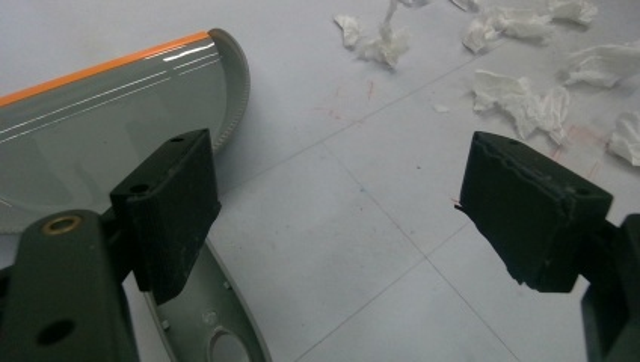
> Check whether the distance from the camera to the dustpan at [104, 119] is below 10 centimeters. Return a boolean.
False
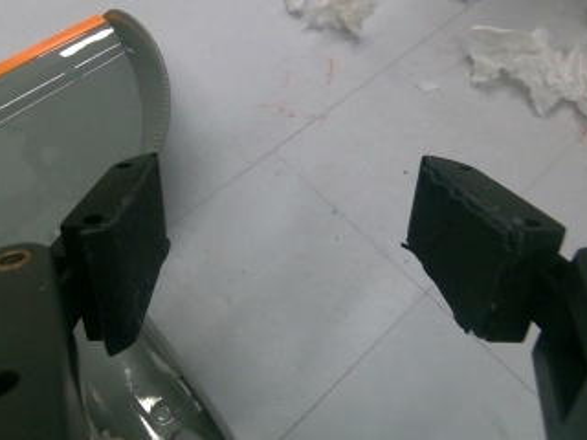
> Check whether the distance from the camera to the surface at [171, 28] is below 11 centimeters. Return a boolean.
False
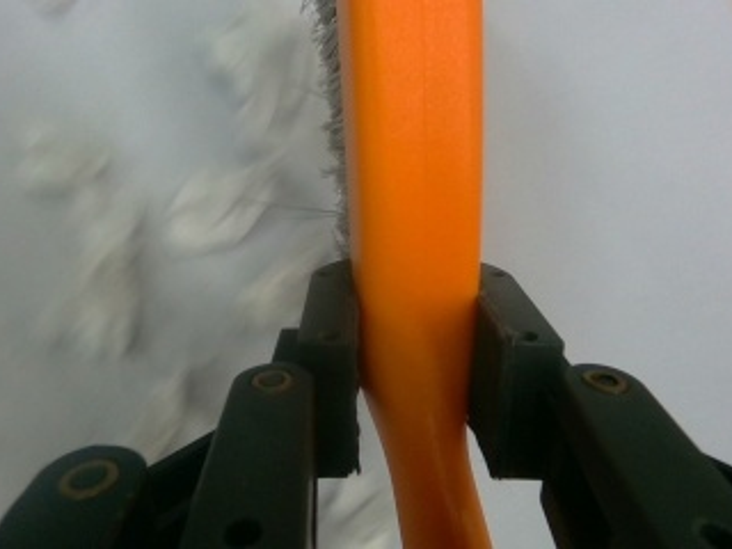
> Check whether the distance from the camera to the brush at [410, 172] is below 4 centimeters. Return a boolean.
False
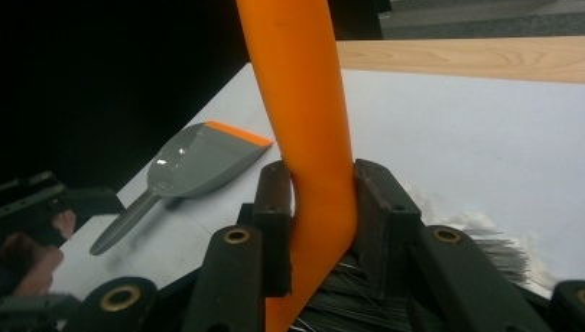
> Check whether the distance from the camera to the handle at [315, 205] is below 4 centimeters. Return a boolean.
False
